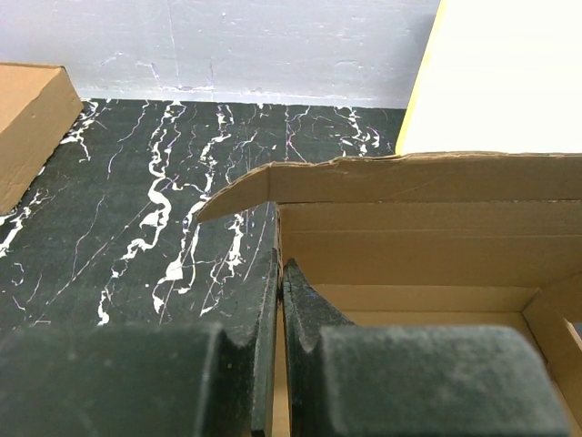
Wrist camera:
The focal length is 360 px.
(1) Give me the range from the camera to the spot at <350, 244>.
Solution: Approx. 0.180 m
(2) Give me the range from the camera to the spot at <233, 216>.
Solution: Approx. 0.324 m
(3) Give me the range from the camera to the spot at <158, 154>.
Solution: Approx. 0.377 m
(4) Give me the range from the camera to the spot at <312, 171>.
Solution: Approx. 0.133 m
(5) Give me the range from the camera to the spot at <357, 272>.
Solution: Approx. 0.210 m
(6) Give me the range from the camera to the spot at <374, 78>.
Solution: Approx. 0.452 m
